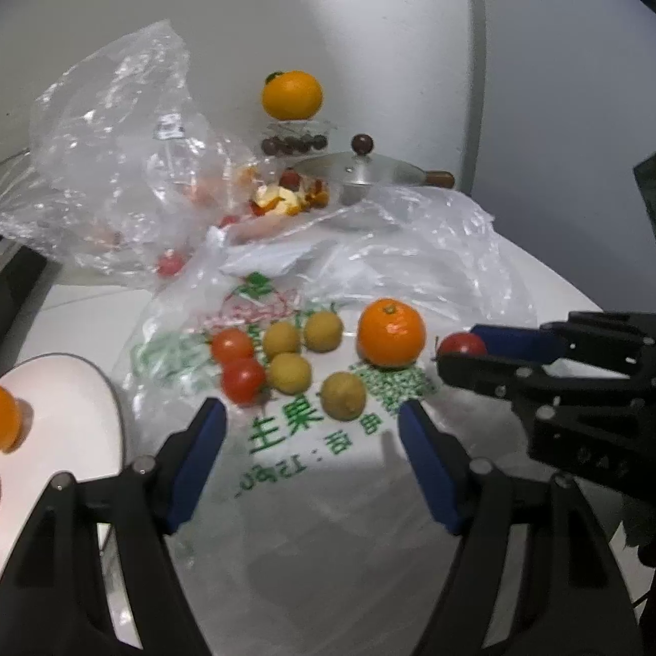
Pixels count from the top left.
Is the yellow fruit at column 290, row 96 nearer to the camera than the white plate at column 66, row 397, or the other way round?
The white plate.
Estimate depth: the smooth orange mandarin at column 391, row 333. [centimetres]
17.8 centimetres.
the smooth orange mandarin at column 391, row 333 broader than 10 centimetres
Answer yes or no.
No.
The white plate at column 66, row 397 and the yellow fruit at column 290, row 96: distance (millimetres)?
467 millimetres.
